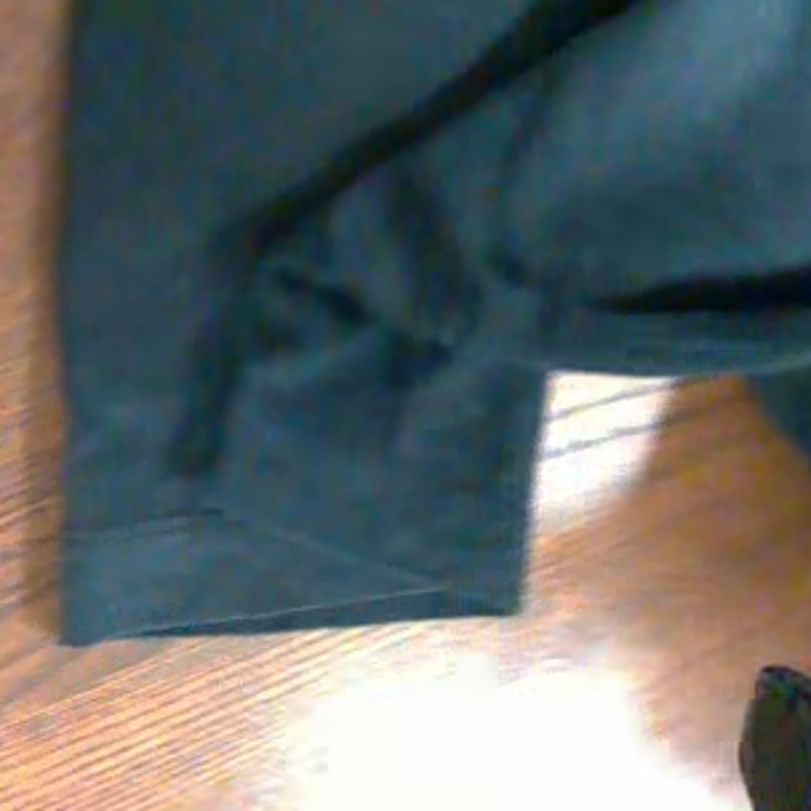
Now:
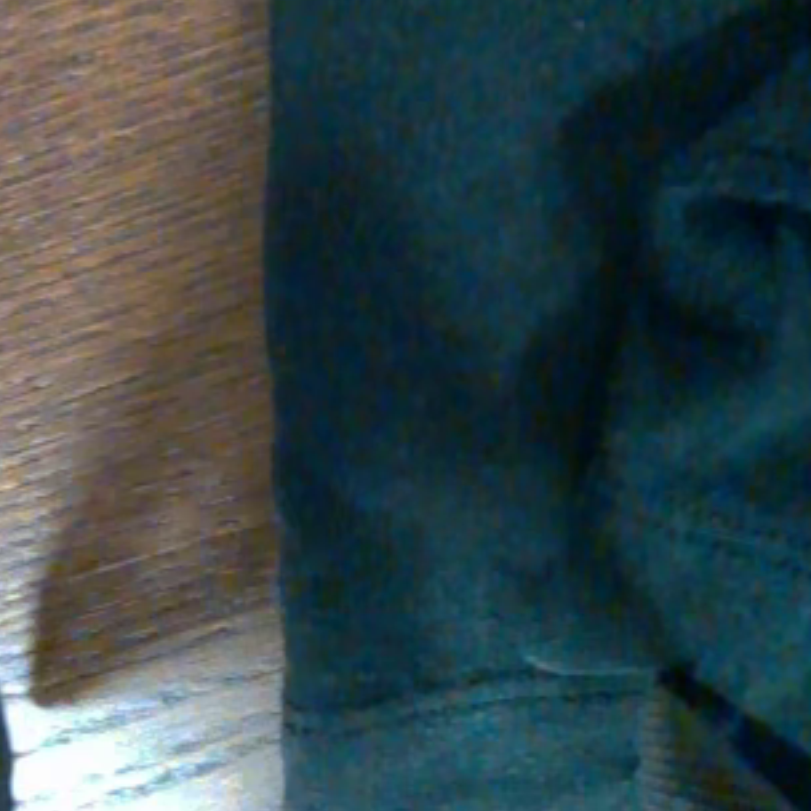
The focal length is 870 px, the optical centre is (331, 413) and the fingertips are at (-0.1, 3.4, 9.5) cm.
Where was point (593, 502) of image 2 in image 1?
[231, 418]
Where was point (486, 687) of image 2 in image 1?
[177, 519]
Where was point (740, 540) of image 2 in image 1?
[292, 431]
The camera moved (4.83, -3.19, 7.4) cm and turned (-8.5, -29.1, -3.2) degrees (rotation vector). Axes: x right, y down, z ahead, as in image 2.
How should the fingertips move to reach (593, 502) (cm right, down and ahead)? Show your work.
In image 1: (231, 418)
Lens distortion: small
Without the rotation = (231, 418) rotated by (8.5, 29.1, 3.2) degrees = (698, 288)
Shift in y = 288 - 502 = -214 px
Pixels from centre = 288 - 413 = -125 px
Depth = (focal length * move down - pixels from centre * move ahead) / shift = (870 * (-3.19) - (-125) * 7.4) / (-214) = (-2775.3 - (-925)) / (-214) = -1850.3 / (-214) = 8.6 cm
Right of the camera = (x - centre x) * depth / focal length = (593 - 331) * 8.6 / 870 = 2.6 cm
Down from the camera = (y - centre y) * depth / focal length = (502 - 413) * 8.6 / 870 = 0.9 cm
From the fingertips = (right, down, depth) - fingertips = (2.6, 0.9, 8.6) - (-0.1, 3.4, 9.5) = (2.7, -2.5, -0.9) cm
Is that point where the fingertips would close? no
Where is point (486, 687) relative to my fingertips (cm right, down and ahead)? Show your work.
In image 1: (177, 519)
Lens distortion: small
Without the rotation = (177, 519) rotated by (8.5, 29.1, 3.2) degrees = (630, 392)
Shift in y = 392 - 687 = -295 px
Pixels from centre = 392 - 413 = -21 px
Depth = (focal length * move down - pixels from centre * move ahead) / shift = (870 * (-3.19) - (-21) * 7.4) / (-295) = (-2775.3 - (-155.4)) / (-295) = -2619.9 / (-295) = 8.9 cm
Right of the camera = (x - centre x) * depth / focal length = (486 - 331) * 8.9 / 870 = 1.6 cm
Down from the camera = (y - centre y) * depth / focal length = (687 - 413) * 8.9 / 870 = 2.8 cm
From the fingertips = (right, down, depth) - fingertips = (1.6, 2.8, 8.9) - (-0.1, 3.4, 9.5) = (1.7, -0.6, -0.6) cm
Is that point where the fingertips would close? yes
